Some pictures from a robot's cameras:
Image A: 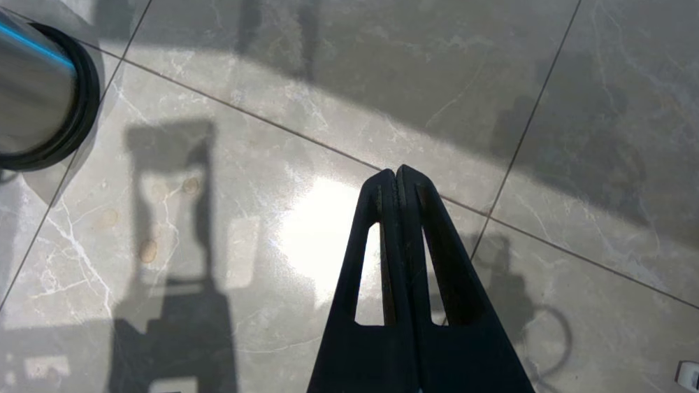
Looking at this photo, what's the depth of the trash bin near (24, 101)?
58.5 cm.

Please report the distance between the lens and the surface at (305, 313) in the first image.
63.0 cm.

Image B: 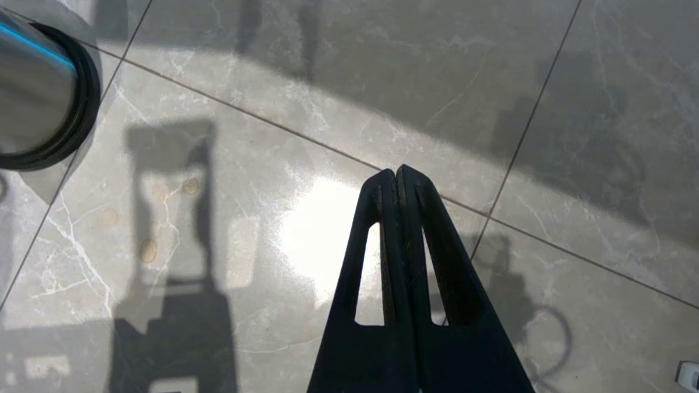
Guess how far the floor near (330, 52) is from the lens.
66.6 cm.

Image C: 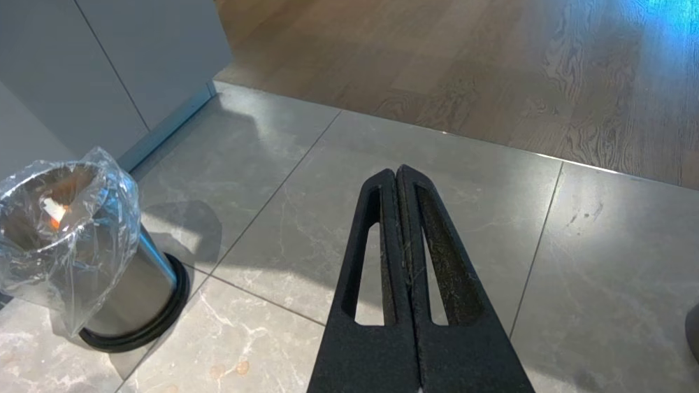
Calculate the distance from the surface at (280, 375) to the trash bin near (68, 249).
39.5 cm.

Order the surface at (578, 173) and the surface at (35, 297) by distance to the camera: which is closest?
The surface at (35, 297).

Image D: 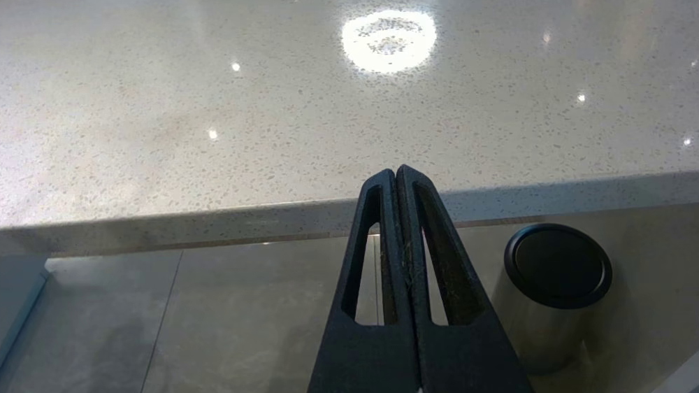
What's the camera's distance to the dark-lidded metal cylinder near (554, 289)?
83.6 cm.

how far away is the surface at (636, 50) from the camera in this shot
42.4 cm.

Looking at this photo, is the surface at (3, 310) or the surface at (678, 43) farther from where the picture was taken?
The surface at (3, 310).

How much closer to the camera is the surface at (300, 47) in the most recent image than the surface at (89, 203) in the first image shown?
17.1 cm.

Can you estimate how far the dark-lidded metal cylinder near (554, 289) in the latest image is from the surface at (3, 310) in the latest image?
130.5 cm.

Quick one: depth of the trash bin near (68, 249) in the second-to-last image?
66.2 cm.

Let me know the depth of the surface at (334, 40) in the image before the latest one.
152.2 cm.

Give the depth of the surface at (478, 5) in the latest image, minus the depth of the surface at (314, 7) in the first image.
-15.4 cm.

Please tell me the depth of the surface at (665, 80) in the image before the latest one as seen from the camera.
119.2 cm.

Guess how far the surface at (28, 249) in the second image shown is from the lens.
67.4 cm.

